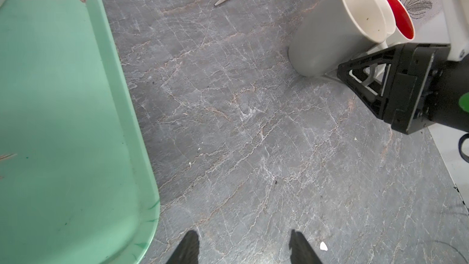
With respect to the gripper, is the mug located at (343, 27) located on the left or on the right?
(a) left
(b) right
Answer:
(b)
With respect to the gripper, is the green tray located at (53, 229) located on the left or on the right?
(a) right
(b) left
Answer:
(b)
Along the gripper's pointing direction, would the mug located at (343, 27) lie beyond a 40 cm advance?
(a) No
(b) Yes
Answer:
(a)
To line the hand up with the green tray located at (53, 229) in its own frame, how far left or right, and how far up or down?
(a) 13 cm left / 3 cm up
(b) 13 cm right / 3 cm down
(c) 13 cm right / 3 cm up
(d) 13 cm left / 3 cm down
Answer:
(d)
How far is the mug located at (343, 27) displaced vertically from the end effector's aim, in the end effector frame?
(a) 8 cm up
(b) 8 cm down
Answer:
(a)
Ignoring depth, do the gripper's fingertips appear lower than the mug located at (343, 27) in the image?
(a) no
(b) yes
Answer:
(b)
